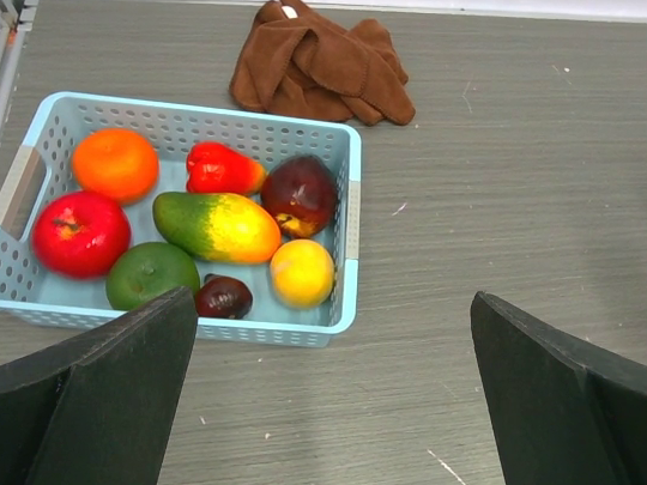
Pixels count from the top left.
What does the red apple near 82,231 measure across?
roughly 3.0 in
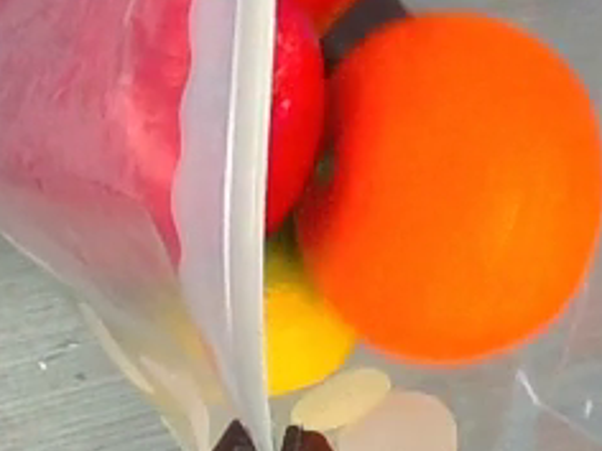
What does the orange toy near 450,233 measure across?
roughly 2.3 in
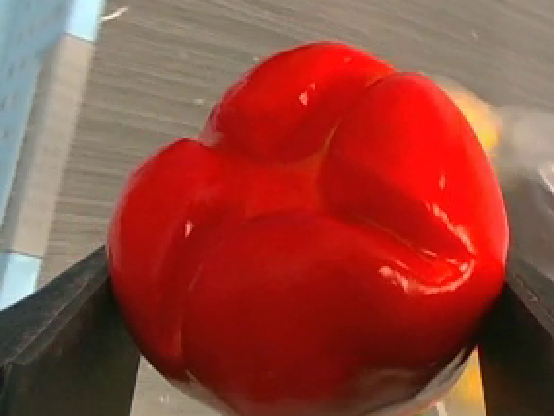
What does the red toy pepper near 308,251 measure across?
roughly 2.4 in
